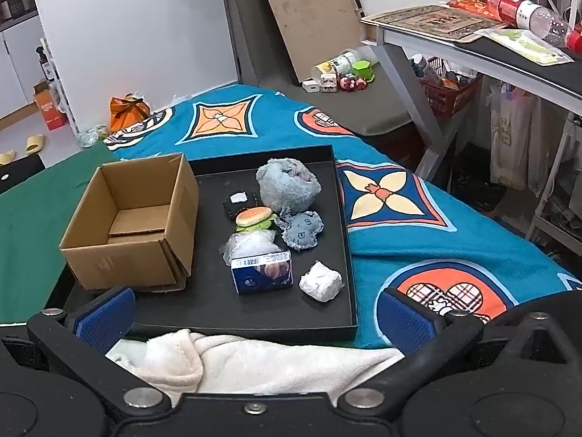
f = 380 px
Width-wise, the grey plush toy at x=287, y=183 comes in at ninety millimetres.
The distance separating the cardboard box at x=130, y=228 and the green sheet at x=1, y=256 is roughly two hundred ninety-five millimetres.
The image puts the green sheet at x=1, y=256 at a depth of five hundred ninety-six millimetres.
In camera coordinates, the cardboard box at x=130, y=228 has a depth of five hundred seventy-five millimetres.
